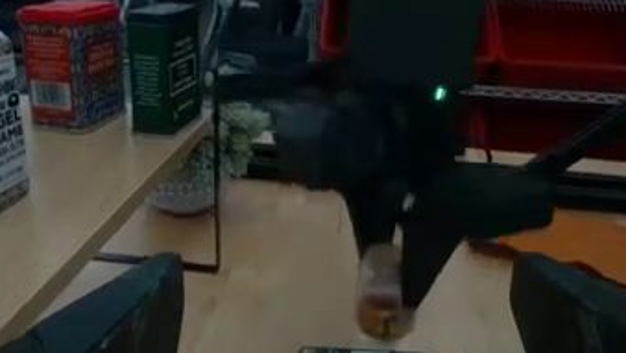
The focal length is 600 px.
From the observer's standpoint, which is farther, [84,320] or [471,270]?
[471,270]

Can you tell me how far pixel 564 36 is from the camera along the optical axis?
6.998 feet

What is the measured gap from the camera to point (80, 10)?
0.384 metres

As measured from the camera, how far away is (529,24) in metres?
2.141

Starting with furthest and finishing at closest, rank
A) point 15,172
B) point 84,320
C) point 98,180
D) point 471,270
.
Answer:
1. point 471,270
2. point 98,180
3. point 15,172
4. point 84,320

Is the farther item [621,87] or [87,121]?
[621,87]

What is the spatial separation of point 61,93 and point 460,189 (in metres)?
0.264

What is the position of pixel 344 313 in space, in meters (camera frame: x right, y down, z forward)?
(0.025, 0.109, 0.479)

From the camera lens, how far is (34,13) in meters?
0.375

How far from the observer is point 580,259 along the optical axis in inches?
22.04

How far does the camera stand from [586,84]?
6.520 feet

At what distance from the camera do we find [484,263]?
565 millimetres

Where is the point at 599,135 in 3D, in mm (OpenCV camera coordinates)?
(313, -45, 662)

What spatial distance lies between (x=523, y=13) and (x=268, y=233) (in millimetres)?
1843

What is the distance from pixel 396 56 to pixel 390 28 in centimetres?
1.2

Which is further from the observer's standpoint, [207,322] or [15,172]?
[207,322]

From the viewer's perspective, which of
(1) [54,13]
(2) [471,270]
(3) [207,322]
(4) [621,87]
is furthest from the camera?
(4) [621,87]

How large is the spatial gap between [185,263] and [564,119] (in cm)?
182.8

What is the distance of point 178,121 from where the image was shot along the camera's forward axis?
410mm

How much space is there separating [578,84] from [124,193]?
1.962 meters

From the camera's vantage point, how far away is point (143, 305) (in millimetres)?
84

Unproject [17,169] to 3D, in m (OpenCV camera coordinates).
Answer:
(-0.149, -0.004, 0.295)
